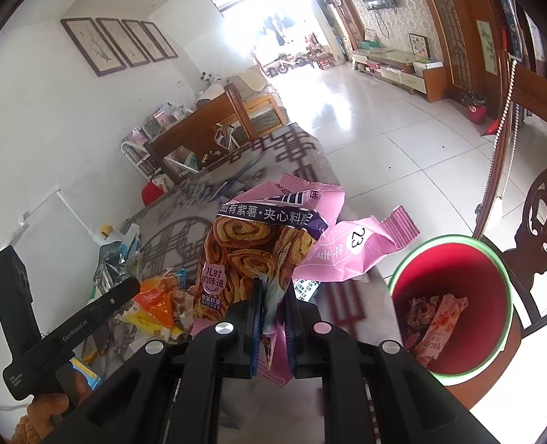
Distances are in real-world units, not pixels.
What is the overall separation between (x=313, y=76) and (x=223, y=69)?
1794mm

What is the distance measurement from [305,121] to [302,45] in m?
3.27

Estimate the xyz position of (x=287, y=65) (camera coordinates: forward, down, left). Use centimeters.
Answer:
(439.9, -373.9, -34.4)

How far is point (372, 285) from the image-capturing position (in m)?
0.27

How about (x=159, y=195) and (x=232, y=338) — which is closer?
(x=232, y=338)

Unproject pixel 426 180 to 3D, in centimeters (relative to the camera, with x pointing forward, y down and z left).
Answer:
(116.2, -27.0, -96.1)

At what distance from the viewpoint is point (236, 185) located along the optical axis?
57.6 cm

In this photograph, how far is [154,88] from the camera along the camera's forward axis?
157.0cm

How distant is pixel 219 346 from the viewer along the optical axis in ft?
0.22

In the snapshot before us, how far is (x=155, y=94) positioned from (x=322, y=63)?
12.382 feet

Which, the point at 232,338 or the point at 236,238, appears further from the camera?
the point at 236,238

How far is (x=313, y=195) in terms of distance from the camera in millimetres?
112

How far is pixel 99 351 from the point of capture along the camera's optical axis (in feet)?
1.38

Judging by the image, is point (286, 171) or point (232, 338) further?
point (286, 171)

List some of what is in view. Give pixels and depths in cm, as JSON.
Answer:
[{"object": "red bin", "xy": [453, 276], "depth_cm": 33.6}, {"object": "pink snack bag", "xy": [263, 247], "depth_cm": 11.9}]

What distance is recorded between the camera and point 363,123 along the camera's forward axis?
73.84 inches

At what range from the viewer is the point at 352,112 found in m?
2.10

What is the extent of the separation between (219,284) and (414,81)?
8.707 ft
